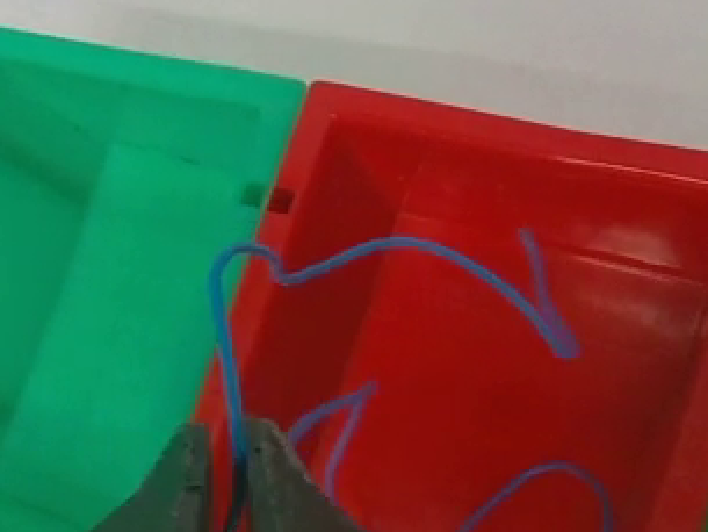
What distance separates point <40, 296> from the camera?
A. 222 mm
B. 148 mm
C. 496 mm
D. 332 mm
D.
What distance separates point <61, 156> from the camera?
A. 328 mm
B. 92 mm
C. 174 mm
A.
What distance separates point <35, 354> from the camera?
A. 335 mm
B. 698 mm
A.
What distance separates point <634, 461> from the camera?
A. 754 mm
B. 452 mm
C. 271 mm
C.
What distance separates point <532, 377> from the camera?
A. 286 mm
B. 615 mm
A.
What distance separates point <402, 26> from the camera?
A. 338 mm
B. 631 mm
A.
